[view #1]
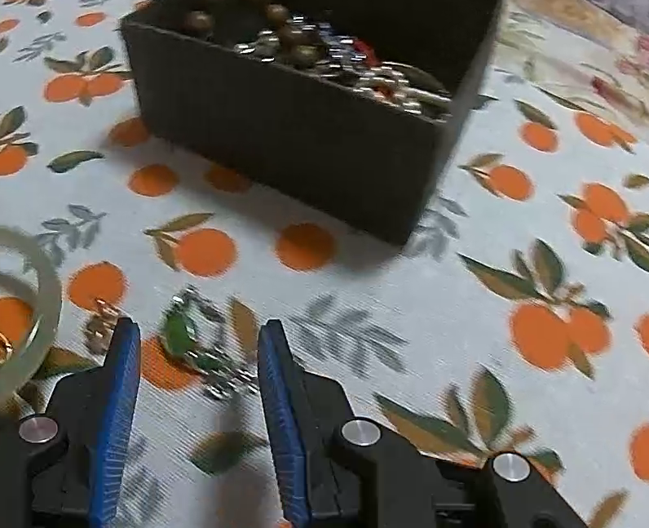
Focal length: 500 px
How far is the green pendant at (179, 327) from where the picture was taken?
15.6 centimeters
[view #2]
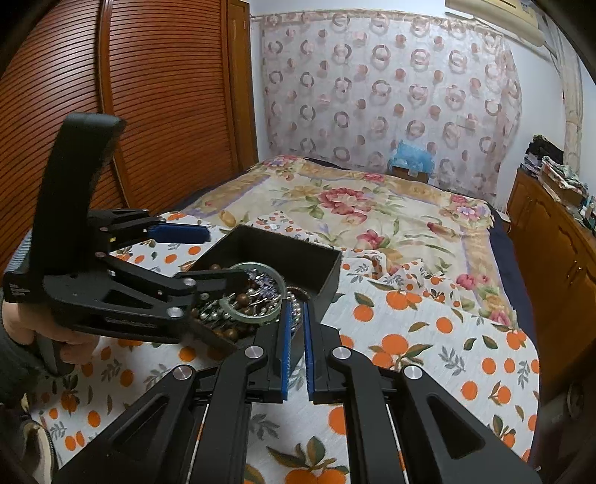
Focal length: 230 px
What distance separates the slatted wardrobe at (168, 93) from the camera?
71.2 centimeters
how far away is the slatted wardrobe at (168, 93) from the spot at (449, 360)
120.4 centimeters
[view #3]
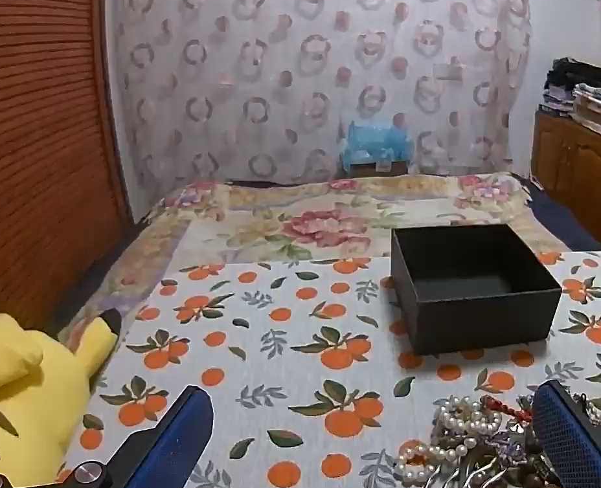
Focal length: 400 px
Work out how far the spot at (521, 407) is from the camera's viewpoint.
24.3 centimeters
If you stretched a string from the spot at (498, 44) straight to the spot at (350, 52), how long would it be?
82.6 centimeters
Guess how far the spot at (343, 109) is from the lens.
209.4 centimeters
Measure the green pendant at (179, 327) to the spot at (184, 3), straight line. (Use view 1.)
13.8 centimeters
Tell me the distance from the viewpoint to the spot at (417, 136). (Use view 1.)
14.3 centimeters
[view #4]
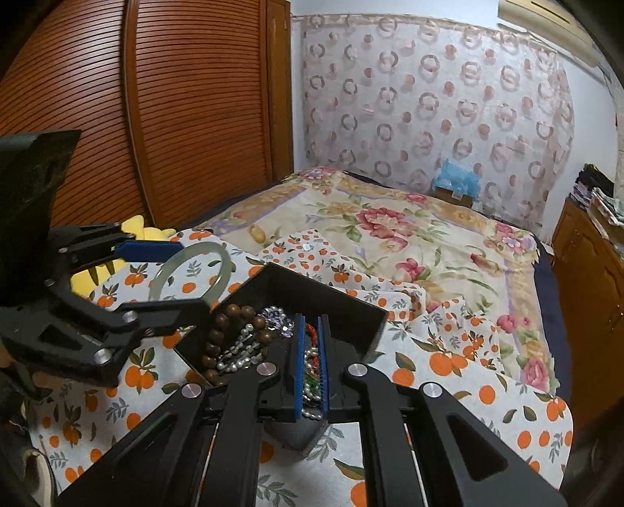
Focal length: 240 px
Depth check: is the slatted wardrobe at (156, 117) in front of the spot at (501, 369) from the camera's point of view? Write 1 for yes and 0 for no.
0
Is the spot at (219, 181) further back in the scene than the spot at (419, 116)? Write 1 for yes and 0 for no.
0
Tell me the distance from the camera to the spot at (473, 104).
114.5 centimeters
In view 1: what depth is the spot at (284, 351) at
11.1 centimeters
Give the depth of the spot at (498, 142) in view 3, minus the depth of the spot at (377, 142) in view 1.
189.8 centimeters
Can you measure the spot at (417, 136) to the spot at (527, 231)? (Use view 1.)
8.1 centimeters
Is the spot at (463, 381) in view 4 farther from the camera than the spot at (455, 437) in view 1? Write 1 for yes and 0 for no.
1
